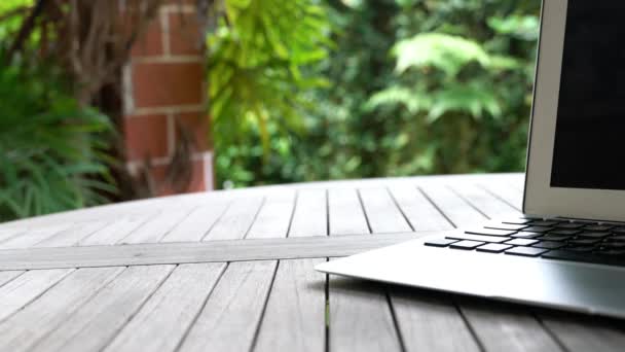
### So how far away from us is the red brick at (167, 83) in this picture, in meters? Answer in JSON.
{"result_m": 3.187}

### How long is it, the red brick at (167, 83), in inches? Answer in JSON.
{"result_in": 7.9}

